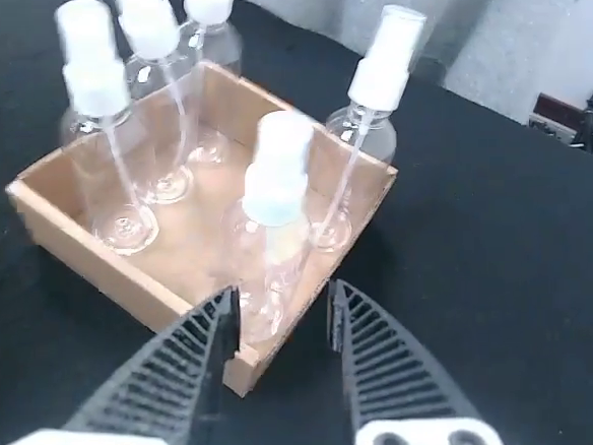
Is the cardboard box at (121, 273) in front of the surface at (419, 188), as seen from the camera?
Yes.

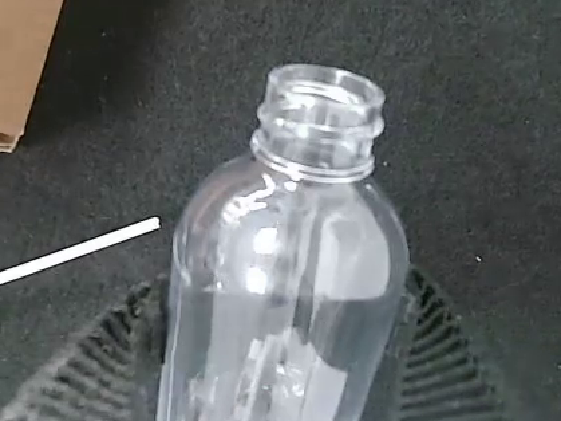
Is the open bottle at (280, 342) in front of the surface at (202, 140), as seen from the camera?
Yes.

